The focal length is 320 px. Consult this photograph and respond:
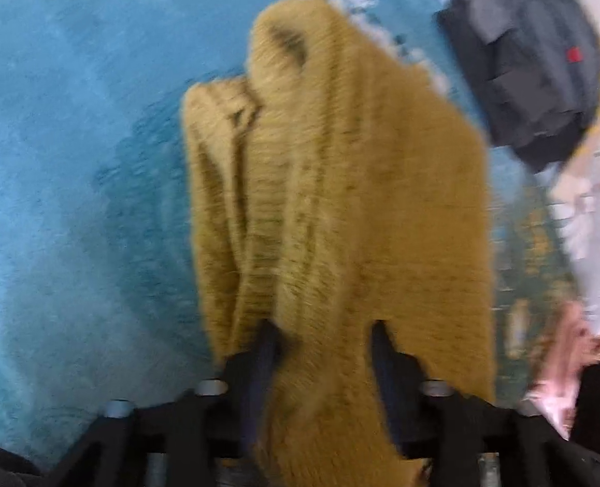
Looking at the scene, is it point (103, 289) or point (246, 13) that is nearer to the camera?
point (103, 289)

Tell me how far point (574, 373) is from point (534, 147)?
0.370 metres

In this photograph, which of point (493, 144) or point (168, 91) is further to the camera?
point (493, 144)

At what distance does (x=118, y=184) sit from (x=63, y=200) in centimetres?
3.4

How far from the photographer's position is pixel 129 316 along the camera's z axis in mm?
152

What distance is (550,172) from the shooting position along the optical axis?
1.305ft

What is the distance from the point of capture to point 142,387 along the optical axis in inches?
5.96

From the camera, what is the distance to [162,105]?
0.166 metres

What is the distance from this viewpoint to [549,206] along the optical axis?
1.412 ft

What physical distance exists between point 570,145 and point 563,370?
35.8 centimetres

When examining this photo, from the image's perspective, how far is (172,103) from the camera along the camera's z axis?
0.553ft

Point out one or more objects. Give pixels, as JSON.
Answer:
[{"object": "mustard-yellow knit sweater", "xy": [344, 190]}, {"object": "teal floral blanket", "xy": [29, 138]}]

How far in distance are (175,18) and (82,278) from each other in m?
0.178

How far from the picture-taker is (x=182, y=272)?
16.8 centimetres

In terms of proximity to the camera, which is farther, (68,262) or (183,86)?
(183,86)

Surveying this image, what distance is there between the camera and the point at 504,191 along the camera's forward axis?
1.152 ft

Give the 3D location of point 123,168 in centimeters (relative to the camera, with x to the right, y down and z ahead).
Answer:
(-9.9, -4.1, 15.5)

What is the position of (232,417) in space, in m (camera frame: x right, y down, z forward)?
(-0.017, 0.042, 0.068)
